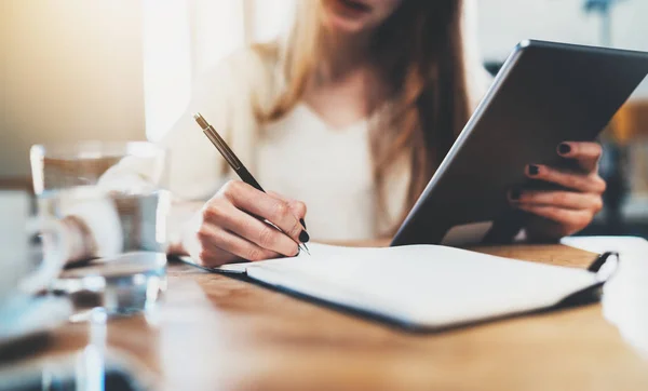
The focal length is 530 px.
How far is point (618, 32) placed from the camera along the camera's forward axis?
334cm

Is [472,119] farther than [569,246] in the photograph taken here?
No

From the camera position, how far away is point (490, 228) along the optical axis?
26.7 inches

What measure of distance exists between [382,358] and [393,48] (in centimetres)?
115

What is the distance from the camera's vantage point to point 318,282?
1.24 feet

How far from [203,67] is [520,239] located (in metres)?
1.78

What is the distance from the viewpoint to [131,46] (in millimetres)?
1863

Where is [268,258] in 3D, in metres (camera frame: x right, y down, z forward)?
(-0.05, 0.06, 0.52)

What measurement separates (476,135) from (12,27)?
5.34 feet

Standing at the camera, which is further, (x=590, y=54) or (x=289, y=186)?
(x=289, y=186)

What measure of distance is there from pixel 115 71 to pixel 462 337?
180 cm

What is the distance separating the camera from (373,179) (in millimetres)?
1243

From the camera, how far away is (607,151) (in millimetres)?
2699

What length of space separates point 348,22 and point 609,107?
2.46 feet

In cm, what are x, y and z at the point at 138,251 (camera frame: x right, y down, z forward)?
(-14, 4, 39)

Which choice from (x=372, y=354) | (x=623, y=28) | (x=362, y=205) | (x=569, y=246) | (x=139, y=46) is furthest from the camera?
(x=623, y=28)

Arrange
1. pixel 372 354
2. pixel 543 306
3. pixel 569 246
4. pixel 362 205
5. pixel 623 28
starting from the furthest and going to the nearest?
1. pixel 623 28
2. pixel 362 205
3. pixel 569 246
4. pixel 543 306
5. pixel 372 354

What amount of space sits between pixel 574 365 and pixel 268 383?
0.14 m

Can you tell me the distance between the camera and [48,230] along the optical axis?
0.36 metres

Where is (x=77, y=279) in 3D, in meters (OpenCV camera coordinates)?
(-0.17, 0.06, 0.37)

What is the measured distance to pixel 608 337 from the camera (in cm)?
28

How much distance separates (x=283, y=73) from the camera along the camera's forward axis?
51.8 inches
